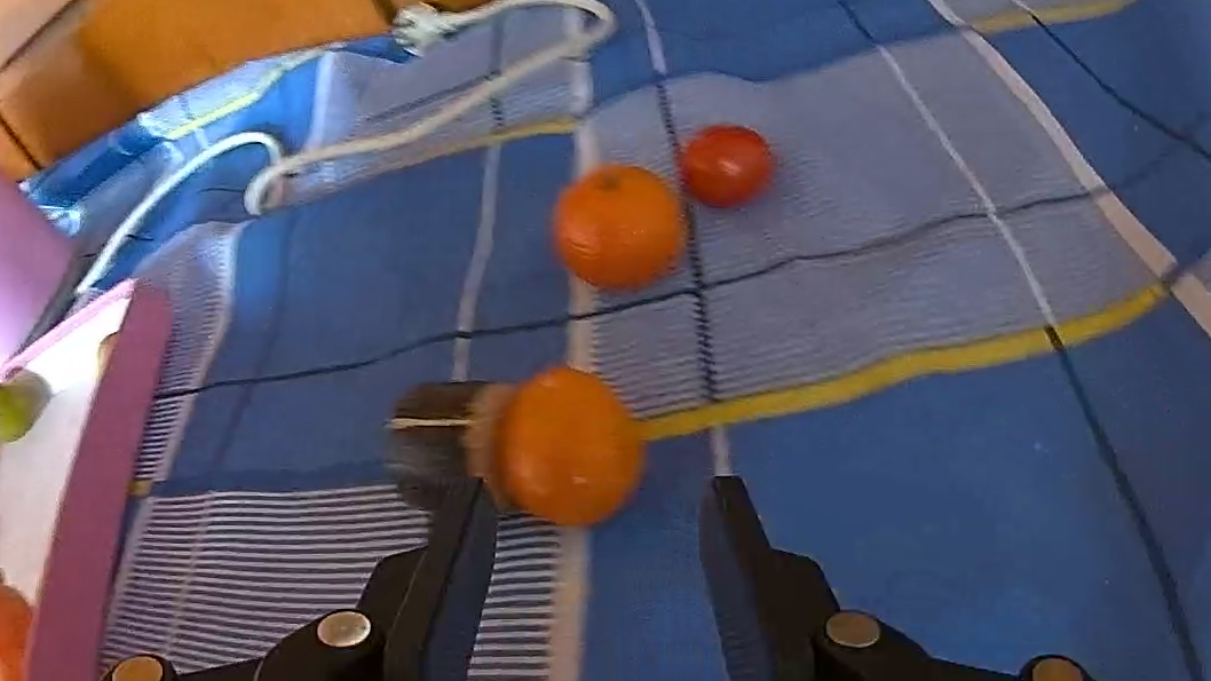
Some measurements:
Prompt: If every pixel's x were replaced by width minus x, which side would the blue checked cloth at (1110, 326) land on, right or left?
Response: left

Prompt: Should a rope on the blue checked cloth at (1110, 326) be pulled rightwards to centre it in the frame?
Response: no

